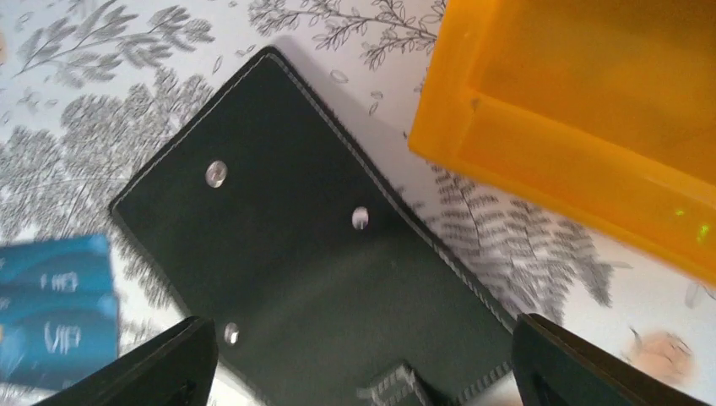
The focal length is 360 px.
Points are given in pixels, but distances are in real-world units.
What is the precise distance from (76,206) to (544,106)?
0.705ft

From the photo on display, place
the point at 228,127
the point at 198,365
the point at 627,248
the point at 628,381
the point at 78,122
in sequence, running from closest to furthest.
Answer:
1. the point at 628,381
2. the point at 198,365
3. the point at 627,248
4. the point at 228,127
5. the point at 78,122

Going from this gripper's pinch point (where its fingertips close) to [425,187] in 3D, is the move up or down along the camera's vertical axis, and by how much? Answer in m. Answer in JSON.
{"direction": "up", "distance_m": 0.041}

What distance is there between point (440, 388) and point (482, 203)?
0.237 feet

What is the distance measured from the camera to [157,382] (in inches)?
2.84

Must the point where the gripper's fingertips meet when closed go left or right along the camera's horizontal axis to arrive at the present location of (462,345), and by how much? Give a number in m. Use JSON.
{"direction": "right", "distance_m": 0.036}

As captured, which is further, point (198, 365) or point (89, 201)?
point (89, 201)

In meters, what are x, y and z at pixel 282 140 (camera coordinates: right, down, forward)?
(-0.031, -0.026, 0.145)

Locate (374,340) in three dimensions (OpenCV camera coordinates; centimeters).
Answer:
(0.6, 5.2, 14.0)

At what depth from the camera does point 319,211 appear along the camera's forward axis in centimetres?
14.3

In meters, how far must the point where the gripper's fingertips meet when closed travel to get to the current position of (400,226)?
0.05

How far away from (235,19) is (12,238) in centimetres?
16.2

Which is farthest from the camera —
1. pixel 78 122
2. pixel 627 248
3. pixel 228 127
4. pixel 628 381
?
pixel 78 122

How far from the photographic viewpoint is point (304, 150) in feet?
0.47

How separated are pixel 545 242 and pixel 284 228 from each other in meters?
0.10

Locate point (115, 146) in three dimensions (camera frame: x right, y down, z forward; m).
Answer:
(-0.116, -0.028, 0.171)

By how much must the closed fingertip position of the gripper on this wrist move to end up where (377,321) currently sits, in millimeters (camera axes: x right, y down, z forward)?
(5, 11, 45)

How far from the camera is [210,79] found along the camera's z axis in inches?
6.28

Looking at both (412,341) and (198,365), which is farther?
(412,341)

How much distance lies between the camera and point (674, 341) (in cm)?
12.7

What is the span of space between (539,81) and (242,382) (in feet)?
0.56

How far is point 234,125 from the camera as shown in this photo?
0.15m

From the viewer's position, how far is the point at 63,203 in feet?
0.58

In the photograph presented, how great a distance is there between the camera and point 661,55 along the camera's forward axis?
0.12 m

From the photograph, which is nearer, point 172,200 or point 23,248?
point 172,200

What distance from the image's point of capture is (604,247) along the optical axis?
13.0 centimetres

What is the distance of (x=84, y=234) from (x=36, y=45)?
9.7 centimetres
